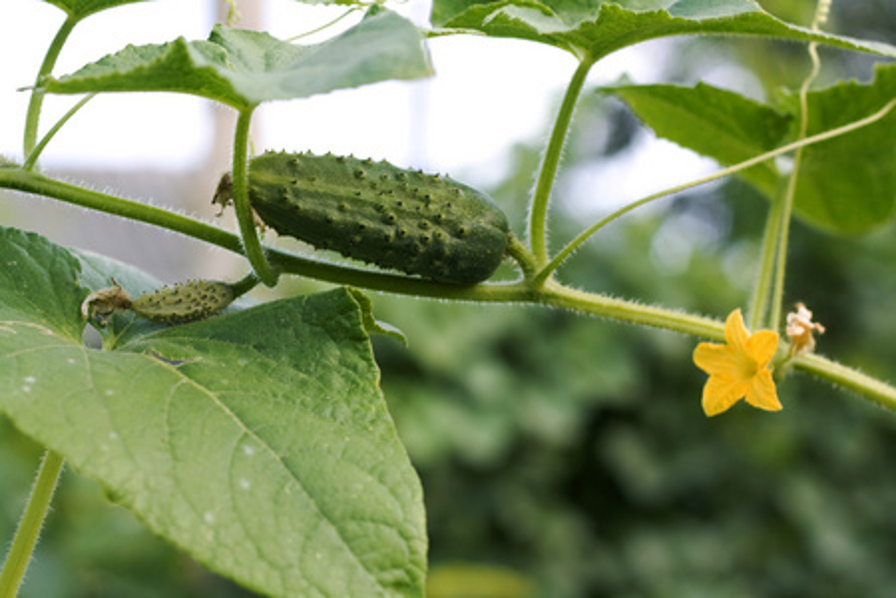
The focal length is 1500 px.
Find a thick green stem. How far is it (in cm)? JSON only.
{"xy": [554, 164], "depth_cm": 56.8}
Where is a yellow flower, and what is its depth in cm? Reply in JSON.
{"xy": [737, 367], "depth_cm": 56.9}
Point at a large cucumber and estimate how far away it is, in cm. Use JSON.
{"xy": [379, 214], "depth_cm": 52.9}
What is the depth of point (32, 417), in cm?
43.0
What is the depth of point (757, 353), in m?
0.562
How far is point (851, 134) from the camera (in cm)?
71.8
